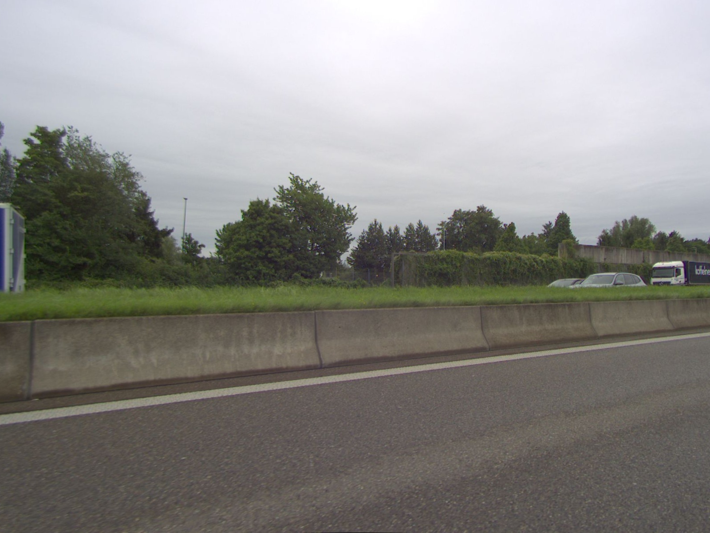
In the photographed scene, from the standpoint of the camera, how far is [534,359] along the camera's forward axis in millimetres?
7229

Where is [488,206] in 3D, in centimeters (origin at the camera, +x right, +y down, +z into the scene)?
(2256, -975, 7362)

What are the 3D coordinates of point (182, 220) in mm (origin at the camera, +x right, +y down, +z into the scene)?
(-15461, -3894, 39254)

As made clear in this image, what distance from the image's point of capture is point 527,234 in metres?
75.7

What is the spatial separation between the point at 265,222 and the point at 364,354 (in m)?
32.7

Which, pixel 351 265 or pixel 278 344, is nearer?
pixel 278 344

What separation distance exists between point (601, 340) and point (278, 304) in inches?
275

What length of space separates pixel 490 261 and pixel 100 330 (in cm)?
4721

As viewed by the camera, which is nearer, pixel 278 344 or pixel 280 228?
pixel 278 344

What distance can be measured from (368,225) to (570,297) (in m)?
53.3

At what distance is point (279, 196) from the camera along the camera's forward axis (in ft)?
146

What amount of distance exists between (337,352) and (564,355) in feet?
13.3

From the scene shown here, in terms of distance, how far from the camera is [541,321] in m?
9.34

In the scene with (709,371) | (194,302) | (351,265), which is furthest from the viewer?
(351,265)

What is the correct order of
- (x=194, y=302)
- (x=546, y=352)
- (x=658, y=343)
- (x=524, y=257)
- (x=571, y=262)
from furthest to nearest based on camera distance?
(x=571, y=262) > (x=524, y=257) > (x=658, y=343) > (x=546, y=352) > (x=194, y=302)

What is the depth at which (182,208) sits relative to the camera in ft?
129

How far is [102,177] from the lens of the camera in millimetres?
33172

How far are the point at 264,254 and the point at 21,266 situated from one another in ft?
98.7

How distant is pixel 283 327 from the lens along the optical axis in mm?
6439

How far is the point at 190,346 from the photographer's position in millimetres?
5771

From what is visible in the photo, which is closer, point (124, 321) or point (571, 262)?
point (124, 321)

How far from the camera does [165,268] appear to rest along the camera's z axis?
35338 millimetres

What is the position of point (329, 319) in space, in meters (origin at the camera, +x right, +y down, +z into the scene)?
(-0.41, 0.79, 6.82)
